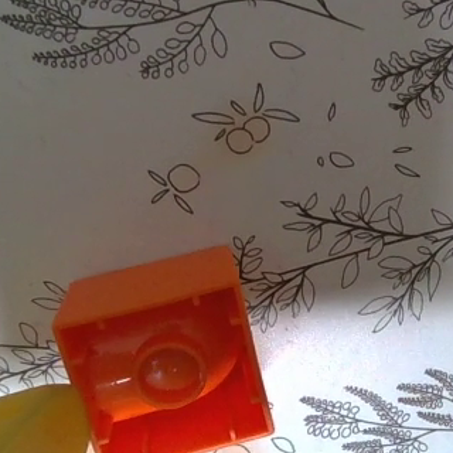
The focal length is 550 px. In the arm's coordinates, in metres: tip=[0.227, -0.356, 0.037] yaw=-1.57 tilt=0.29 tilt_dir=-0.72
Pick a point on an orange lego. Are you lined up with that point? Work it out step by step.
Orange lego: pixel (156, 348)
Where the gripper would land: (266, 373)
Gap right in the picture ≈ -0.020 m
Gap up in the picture ≈ 0.009 m
Picture right, in the arm's axes = (cos(yaw), sin(yaw)) = (cos(-1.57), sin(-1.57)) = (0.001, -1.000)
Picture up, in the arm's axes = (-sin(yaw), cos(yaw)) = (1.000, 0.001)
Move = gap right × picture right + gap up × picture up = -0.020 × (0.001, -1.000) + 0.009 × (1.000, 0.001) = (0.009, 0.020) m
Target = tip + move = (0.227, -0.356) + (0.009, 0.020) = (0.236, -0.336) m
Length of the move = √(0.009² + 0.020²) = 0.022 m
Lined up (within 0.02 m)? 0.022 ≥ 0.02, so no
